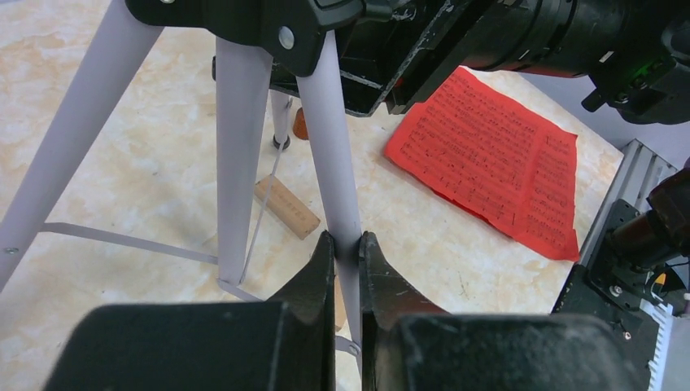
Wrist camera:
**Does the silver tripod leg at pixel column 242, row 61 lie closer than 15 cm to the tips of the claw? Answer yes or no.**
yes

